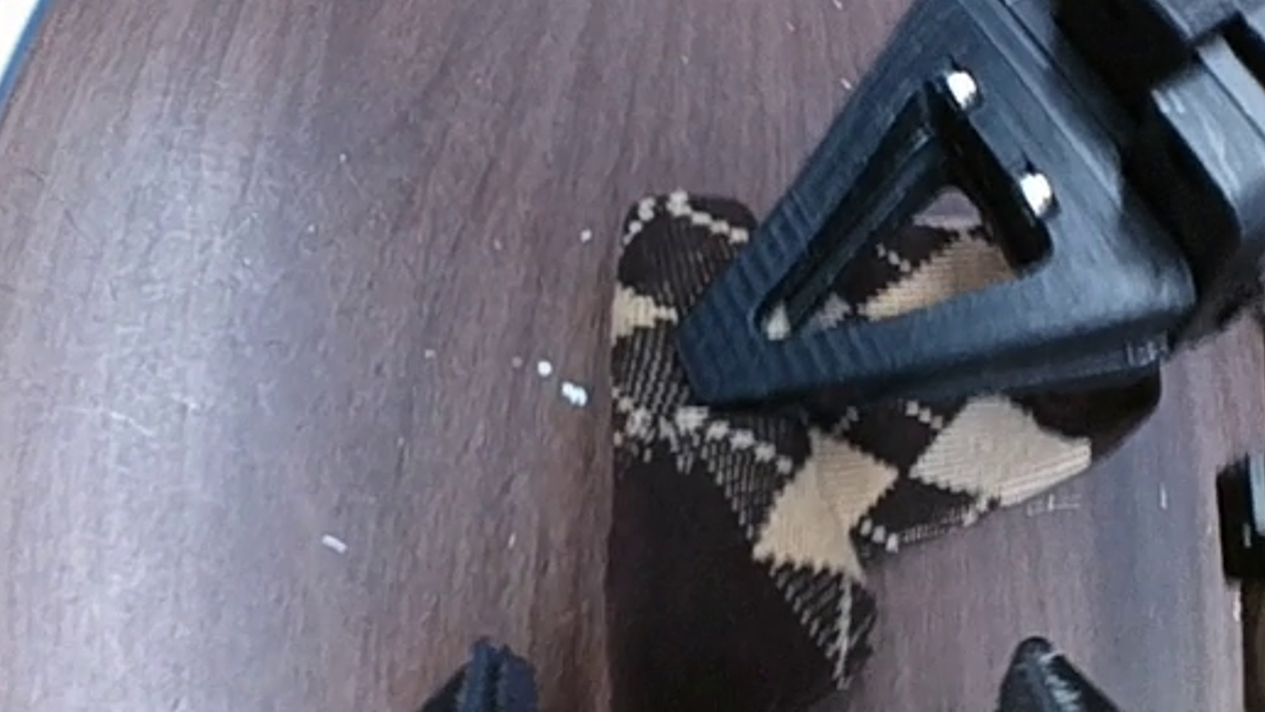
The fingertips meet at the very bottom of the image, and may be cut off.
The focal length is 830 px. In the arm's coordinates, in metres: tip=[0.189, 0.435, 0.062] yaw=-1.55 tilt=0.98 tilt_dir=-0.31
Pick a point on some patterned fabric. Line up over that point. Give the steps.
Patterned fabric: pixel (752, 517)
Going straight down, the gripper lands at: (682, 680)
Error right in the image ≈ 0.007 m
Error up in the image ≈ 0.026 m
Image right, in the arm's axes = (cos(yaw), sin(yaw)) = (cos(-1.55), sin(-1.55)) = (0.021, -1.000)
Image up, in the arm's axes = (-sin(yaw), cos(yaw)) = (1.000, 0.021)
Move = error right × image right + error up × image up = 0.007 × (0.021, -1.000) + 0.026 × (1.000, 0.021) = (0.026, -0.006) m
Target = tip + move = (0.189, 0.435) + (0.026, -0.006) = (0.215, 0.429) m
Distance to move = √(0.026² + (-0.006)²) = 0.027 m
Lined up before the move (within 0.02 m)? 0.027 ≥ 0.02, so no
